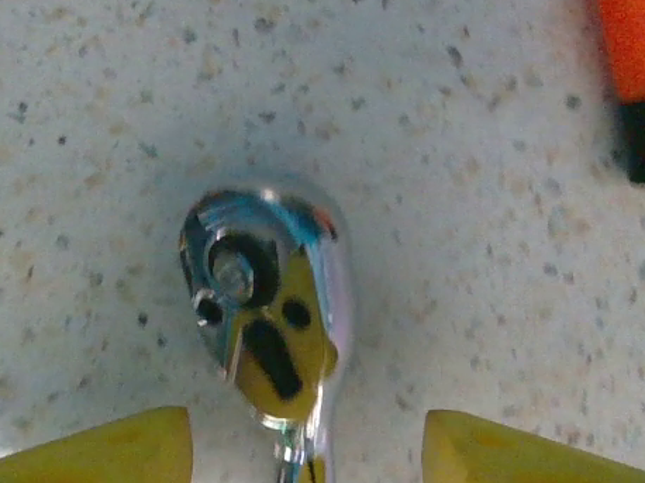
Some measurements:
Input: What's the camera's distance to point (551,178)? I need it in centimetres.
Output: 10.9 centimetres
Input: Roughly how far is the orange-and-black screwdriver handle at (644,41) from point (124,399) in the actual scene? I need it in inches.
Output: 4.5 inches
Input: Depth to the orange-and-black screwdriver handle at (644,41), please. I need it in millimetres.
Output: 98 millimetres
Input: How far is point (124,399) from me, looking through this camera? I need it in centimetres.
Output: 10.2 centimetres
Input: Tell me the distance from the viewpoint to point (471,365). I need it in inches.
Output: 4.4 inches
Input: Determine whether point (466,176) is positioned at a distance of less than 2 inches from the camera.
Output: no
